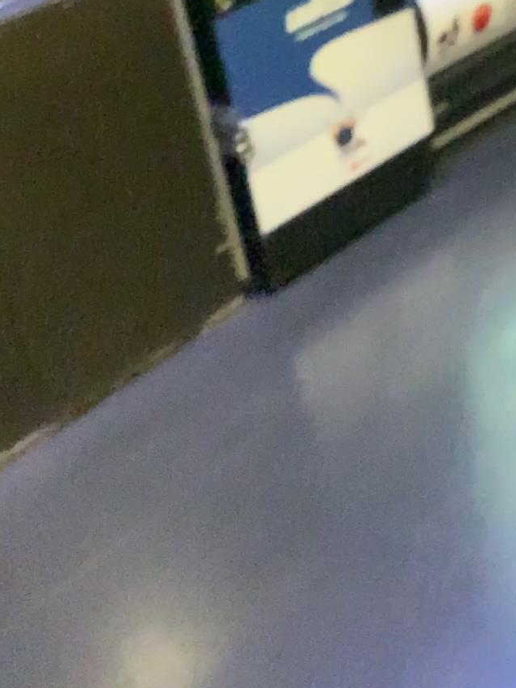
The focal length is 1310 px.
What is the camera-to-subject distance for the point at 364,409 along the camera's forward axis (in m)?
2.57

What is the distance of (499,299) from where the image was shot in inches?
111

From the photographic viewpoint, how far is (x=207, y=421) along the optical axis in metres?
2.65

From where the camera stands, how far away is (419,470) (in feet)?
7.74

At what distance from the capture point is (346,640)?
80.0 inches

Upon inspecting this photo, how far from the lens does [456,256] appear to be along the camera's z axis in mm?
3056

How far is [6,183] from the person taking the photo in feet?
8.36

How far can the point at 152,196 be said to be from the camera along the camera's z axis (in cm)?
284

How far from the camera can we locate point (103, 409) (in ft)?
9.12
